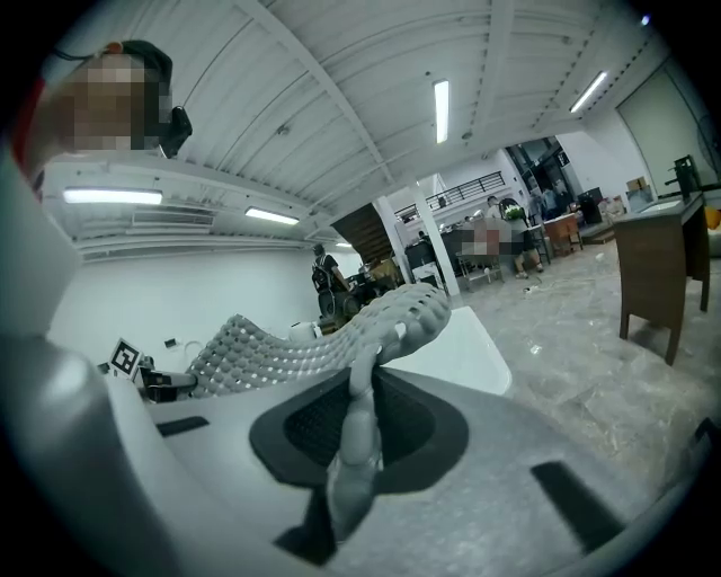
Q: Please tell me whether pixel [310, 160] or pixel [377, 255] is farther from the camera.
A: Pixel [377, 255]
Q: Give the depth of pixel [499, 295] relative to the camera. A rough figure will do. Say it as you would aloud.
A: Two hundred twenty-four centimetres
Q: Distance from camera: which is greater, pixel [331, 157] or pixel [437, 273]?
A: Pixel [437, 273]
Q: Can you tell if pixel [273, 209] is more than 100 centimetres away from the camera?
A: Yes
